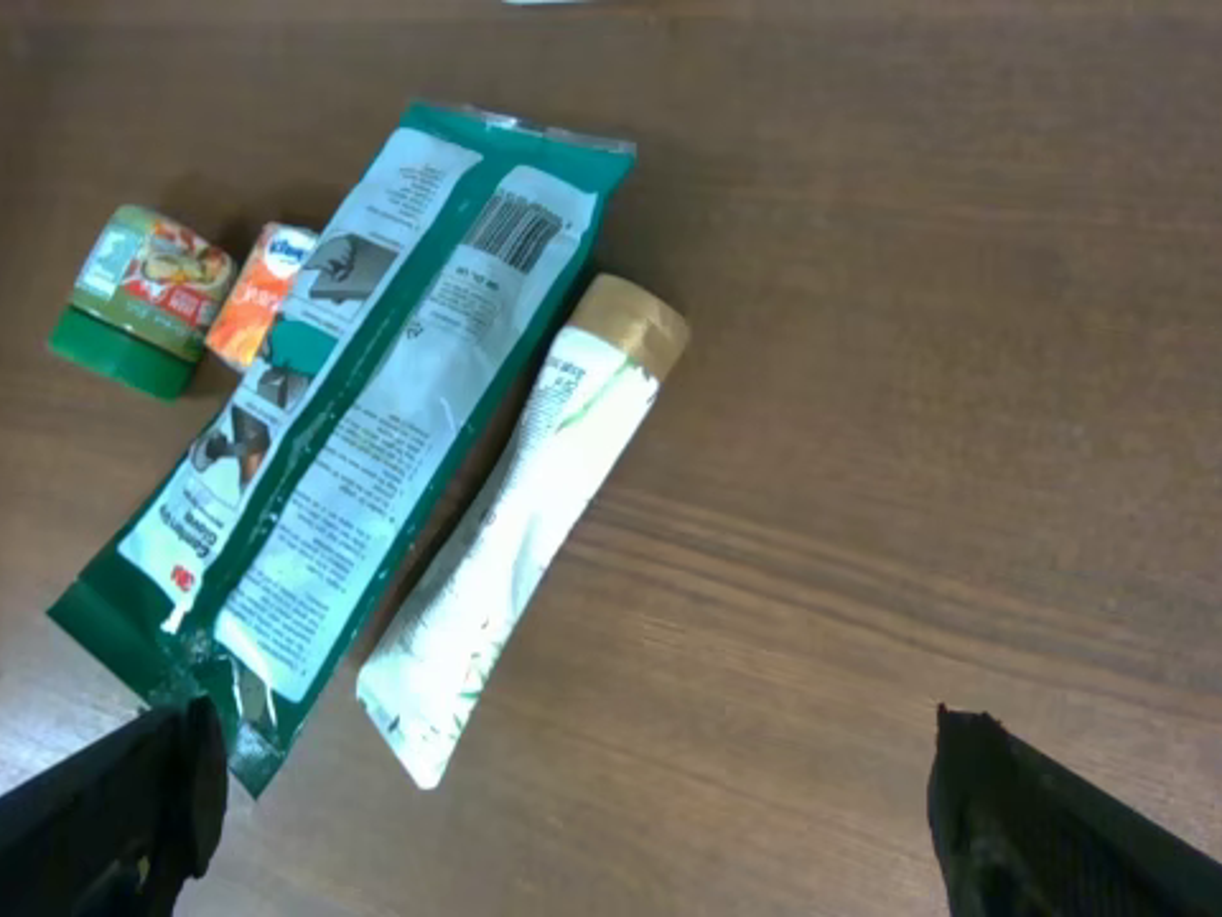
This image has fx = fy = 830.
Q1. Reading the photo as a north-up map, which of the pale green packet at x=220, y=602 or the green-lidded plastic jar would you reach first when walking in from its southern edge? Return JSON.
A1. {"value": "the pale green packet"}

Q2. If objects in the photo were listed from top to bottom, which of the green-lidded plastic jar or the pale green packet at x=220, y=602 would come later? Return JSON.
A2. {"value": "the pale green packet"}

